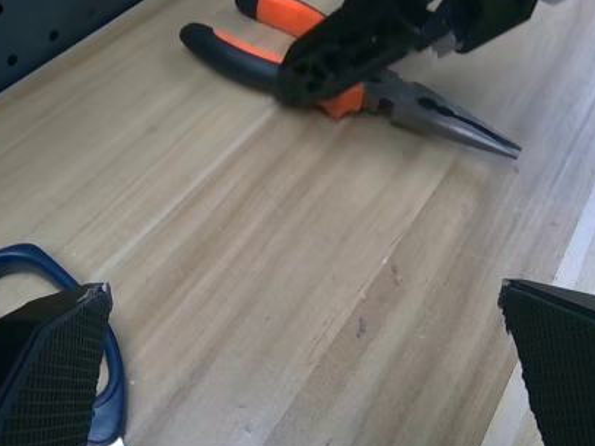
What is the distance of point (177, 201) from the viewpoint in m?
0.222

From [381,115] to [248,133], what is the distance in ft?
0.204

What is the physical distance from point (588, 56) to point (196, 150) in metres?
0.223

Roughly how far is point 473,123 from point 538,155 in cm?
3.6

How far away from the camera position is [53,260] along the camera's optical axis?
19.6 cm

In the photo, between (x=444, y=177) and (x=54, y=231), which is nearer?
(x=54, y=231)

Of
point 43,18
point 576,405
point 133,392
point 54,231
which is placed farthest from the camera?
point 43,18

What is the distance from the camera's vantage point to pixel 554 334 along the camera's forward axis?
0.290 feet

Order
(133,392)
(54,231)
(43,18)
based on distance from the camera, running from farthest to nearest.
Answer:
(43,18) → (54,231) → (133,392)

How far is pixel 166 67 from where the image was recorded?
265 millimetres

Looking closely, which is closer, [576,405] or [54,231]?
[576,405]

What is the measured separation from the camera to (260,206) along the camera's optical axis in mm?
227

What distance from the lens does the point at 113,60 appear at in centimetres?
26.4

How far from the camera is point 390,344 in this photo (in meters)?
0.201

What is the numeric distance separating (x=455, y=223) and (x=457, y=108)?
58mm

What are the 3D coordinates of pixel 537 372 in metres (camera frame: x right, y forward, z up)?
(0.039, 0.095, -0.024)

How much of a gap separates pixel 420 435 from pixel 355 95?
0.145 m

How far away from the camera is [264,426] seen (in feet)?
0.587

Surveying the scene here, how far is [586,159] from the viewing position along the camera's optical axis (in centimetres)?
27.1

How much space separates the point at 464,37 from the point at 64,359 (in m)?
0.184

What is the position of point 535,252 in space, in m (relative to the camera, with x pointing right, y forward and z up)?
(0.094, 0.233, -0.012)

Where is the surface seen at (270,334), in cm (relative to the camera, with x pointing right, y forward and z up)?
(-0.9, 19.7, -3.8)
